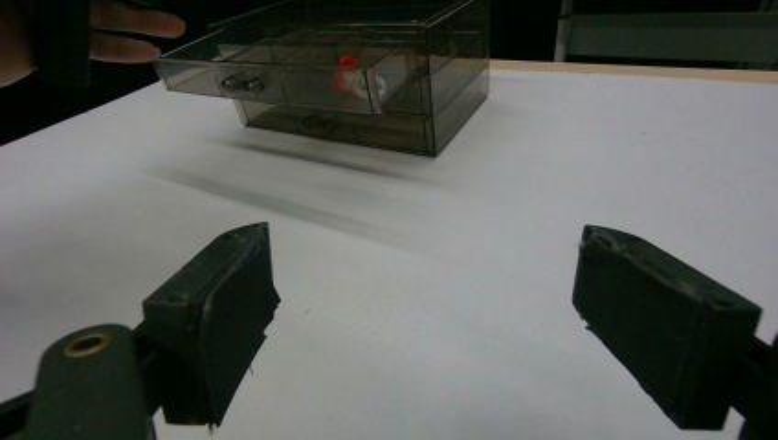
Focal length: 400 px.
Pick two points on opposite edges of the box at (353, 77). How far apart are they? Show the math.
Physical size ≈ 29.6 cm
Opposite edges: (162, 77), (487, 77)
Size in the image = 487 − 162 = 325 px
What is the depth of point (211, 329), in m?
0.066
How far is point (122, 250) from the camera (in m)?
0.293
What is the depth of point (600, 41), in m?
1.470
